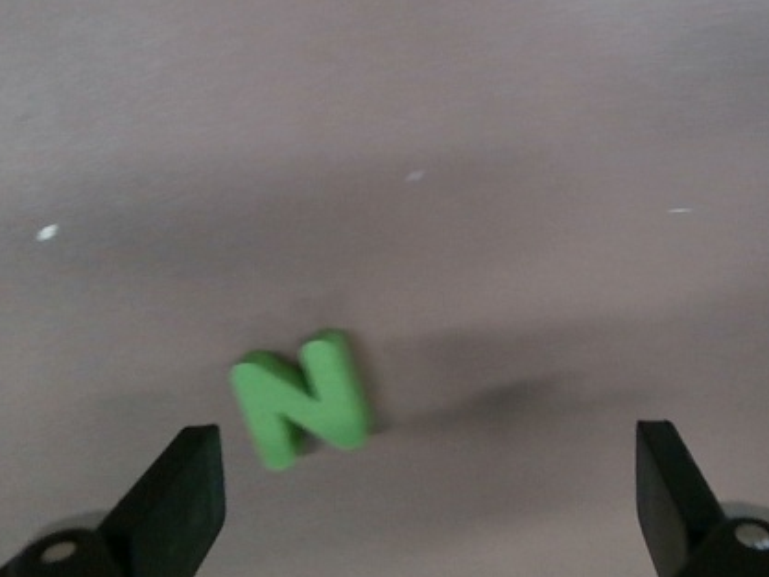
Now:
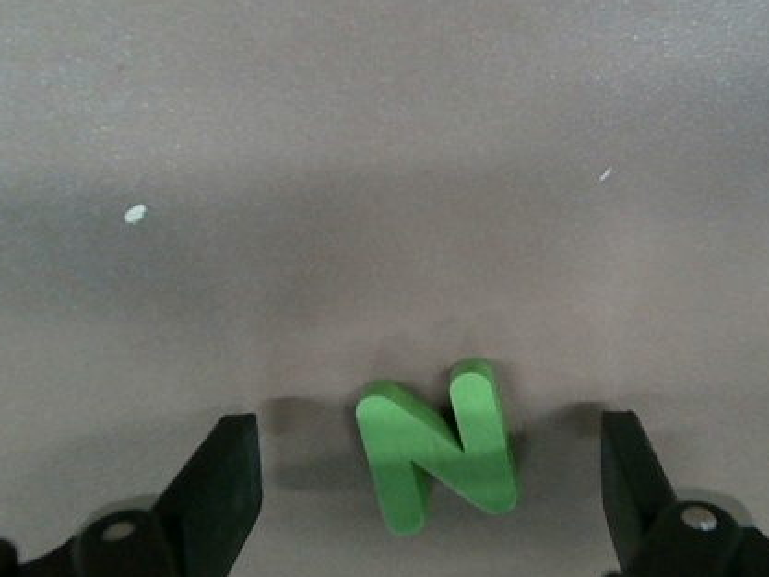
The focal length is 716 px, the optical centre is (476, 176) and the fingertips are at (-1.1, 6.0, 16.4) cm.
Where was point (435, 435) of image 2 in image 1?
[295, 391]
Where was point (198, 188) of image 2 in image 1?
[99, 208]
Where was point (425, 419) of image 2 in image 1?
[287, 379]
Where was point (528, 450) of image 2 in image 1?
[377, 396]
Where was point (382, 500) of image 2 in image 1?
[259, 444]
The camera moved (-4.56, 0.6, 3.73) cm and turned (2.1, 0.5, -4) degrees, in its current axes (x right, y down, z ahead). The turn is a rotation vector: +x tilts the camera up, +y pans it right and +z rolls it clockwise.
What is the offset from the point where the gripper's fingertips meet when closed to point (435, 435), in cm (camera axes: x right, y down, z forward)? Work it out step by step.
In image 1: (295, 391)
Lens distortion: small
Without the rotation = (295, 391) rotated by (-2.1, -0.5, 4) degrees = (271, 407)
Disparity in x = 271 − 435 = -164 px
Pixels from centre = 271 − 476 = -205 px
Depth = (focal length × move right − pixels from centre × move ahead) ÷ disparity = (716 × (-4.56) − (-205) × 3.73) ÷ (-164) = (-3264.96 − (-764.65)) ÷ (-164) = -2500.31 ÷ (-164) = 15.2 cm
Right of the camera = (x − centre x) × depth ÷ focal length = (435 − 476) × 15.2 ÷ 716 = -0.9 cm
Down from the camera = (y − centre y) × depth ÷ focal length = (435 − 176) × 15.2 ÷ 716 = 5.5 cm
From the fingertips = (right, down, depth) − fingertips = (-0.9, 5.5, 15.2) − (-1.1, 6.0, 16.4) = (0.2, -0.5, -1.2) cm
Would the fingertips close on that exact spot? yes
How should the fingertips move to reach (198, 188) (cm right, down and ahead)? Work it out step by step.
In image 1: (99, 208)
Lens distortion: small
Without the rotation = (99, 208) rotated by (-2.1, -0.5, 4) degrees = (88, 208)
Disparity in x = 88 − 198 = -110 px
Pixels from centre = 88 − 476 = -388 px
Depth = (focal length × move right − pixels from centre × move ahead) ÷ disparity = (716 × (-4.56) − (-388) × 3.73) ÷ (-110) = (-3264.96 − (-1447.24)) ÷ (-110) = -1817.72 ÷ (-110) = 16.5 cm
Right of the camera = (x − centre x) × depth ÷ focal length = (198 − 476) × 16.5 ÷ 716 = -6.4 cm
Down from the camera = (y − centre y) × depth ÷ focal length = (188 − 176) × 16.5 ÷ 716 = 0.3 cm
From the fingertips = (right, down, depth) − fingertips = (-6.4, 0.3, 16.5) − (-1.1, 6.0, 16.4) = (-5.3, -5.7, 0.1) cm
Would the fingertips close on that exact spot? no
